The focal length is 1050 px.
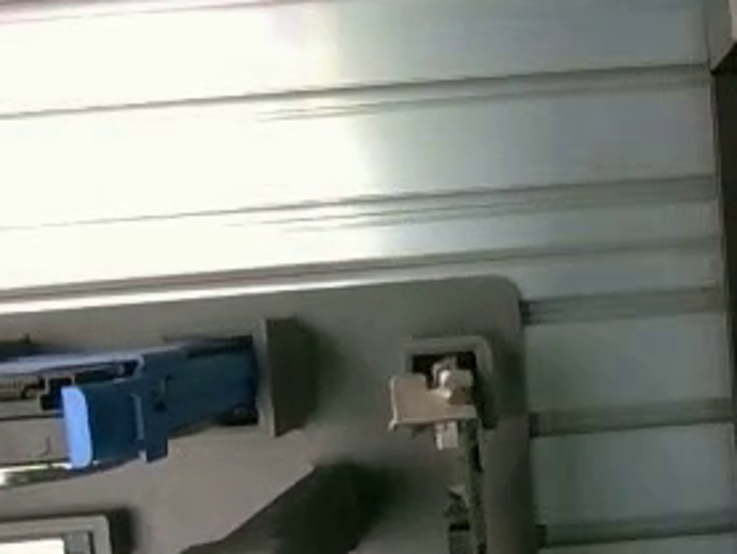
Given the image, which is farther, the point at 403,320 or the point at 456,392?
the point at 403,320

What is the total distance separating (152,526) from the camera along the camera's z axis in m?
0.381

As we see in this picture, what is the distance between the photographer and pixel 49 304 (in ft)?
1.299

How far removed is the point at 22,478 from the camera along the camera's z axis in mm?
236

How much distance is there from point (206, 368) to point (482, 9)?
0.164 metres

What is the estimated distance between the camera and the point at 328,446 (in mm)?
373

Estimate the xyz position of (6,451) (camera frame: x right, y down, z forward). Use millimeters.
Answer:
(-74, 37, 232)

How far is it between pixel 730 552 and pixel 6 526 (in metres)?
0.251

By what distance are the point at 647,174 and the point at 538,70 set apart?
5.3 centimetres

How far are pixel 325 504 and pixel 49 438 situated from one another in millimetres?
115

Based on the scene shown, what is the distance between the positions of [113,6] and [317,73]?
76 mm

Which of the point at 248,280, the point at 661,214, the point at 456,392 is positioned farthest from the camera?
the point at 248,280

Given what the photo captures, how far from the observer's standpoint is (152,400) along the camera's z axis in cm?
24.6

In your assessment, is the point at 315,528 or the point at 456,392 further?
the point at 315,528

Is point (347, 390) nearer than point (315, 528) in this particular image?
No

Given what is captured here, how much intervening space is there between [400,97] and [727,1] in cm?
11.9

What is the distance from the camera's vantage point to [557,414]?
14.41 inches

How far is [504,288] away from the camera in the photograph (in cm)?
36.5

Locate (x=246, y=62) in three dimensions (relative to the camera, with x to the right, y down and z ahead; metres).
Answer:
(-0.041, -0.075, 0.384)

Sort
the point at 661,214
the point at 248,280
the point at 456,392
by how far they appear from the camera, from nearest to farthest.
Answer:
1. the point at 456,392
2. the point at 661,214
3. the point at 248,280

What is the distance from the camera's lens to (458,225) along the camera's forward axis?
37.2cm

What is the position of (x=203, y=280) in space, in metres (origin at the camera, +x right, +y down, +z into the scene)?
(-0.057, 0.002, 0.386)

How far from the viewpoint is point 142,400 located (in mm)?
237
